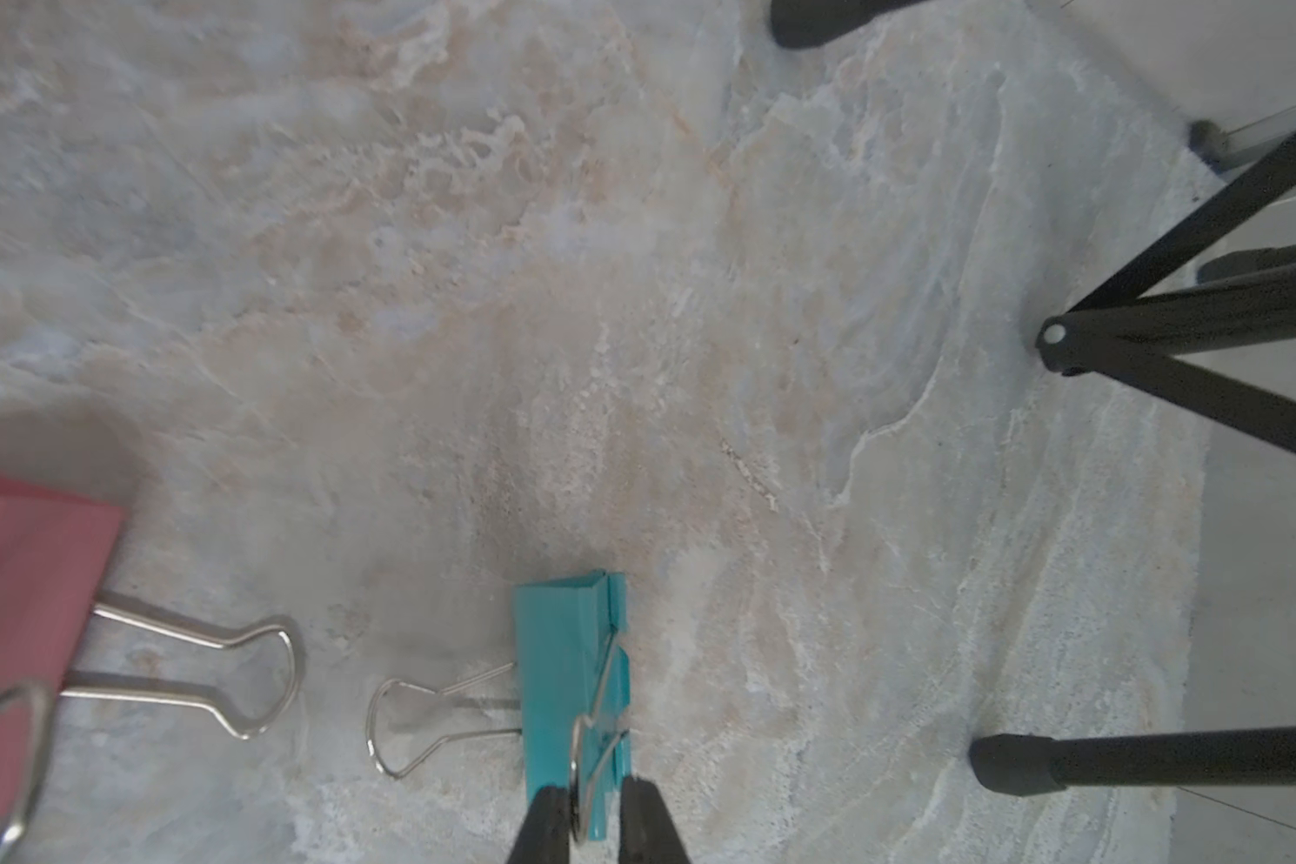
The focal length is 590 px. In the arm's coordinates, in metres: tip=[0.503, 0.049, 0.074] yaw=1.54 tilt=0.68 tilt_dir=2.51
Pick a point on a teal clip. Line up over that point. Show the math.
Teal clip: at (569, 672)
Spot straight below the gripper: (522, 730)
Offset right in the image ≈ 0.008 m
Offset up in the image ≈ 0.012 m
Image right, in the arm's axes = (cos(yaw), sin(yaw)) = (cos(1.54), sin(1.54)) = (0.031, 1.000)
Image up, in the arm's axes = (-sin(yaw), cos(yaw)) = (-1.000, 0.031)
Move = offset right · image right + offset up · image up = 0.008 · (0.031, 1.000) + 0.012 · (-1.000, 0.031) = (-0.012, 0.008) m
Target = tip + move = (0.503, 0.049) + (-0.012, 0.008) = (0.491, 0.057) m
Distance to move = √((-0.012)² + 0.008²) = 0.014 m
Lined up before moving (within 0.02 m)? 0.014 < 0.02, so yes
